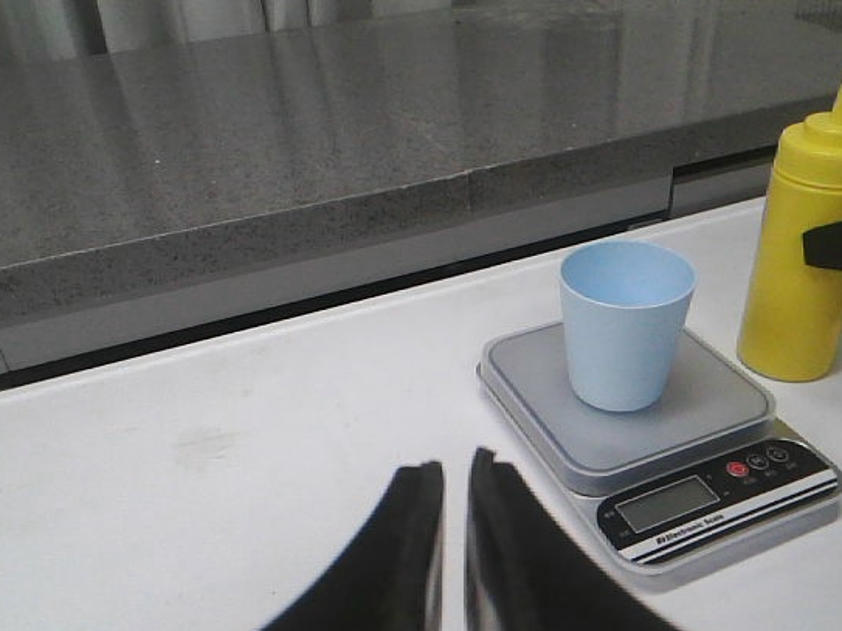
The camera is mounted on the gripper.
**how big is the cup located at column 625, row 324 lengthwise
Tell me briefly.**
The longest side of the cup located at column 625, row 324 is approximately 102 mm.

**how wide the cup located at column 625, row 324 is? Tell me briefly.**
The cup located at column 625, row 324 measures 67 mm across.

